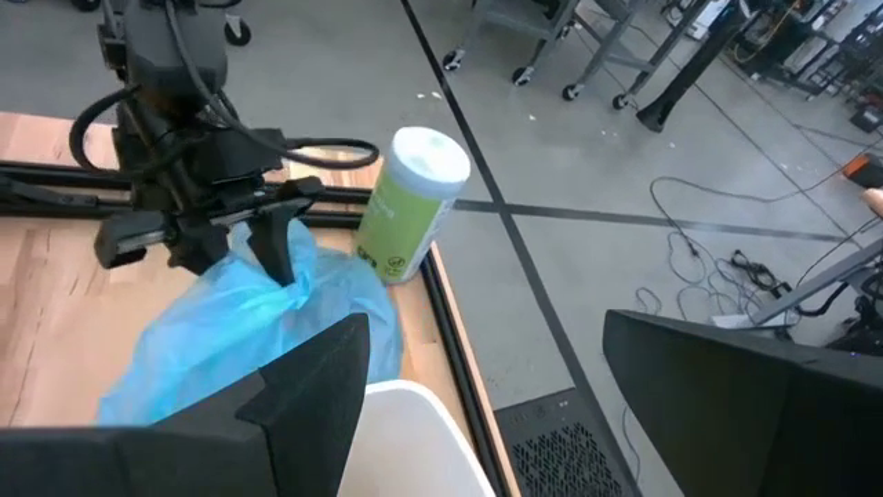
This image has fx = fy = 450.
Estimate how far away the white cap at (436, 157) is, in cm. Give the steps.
Physical span ≈ 10.4 cm
Edges: (393, 136), (469, 173)
Span in pixels = √((469 - 393)² + (173 - 136)²) = 85 px
Depth = focal length × physical span / span in pixels = 450 × 10.4 / 85 = 55.1 cm
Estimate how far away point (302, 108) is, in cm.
213.3
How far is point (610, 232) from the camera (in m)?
2.410
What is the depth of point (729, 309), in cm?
235.7
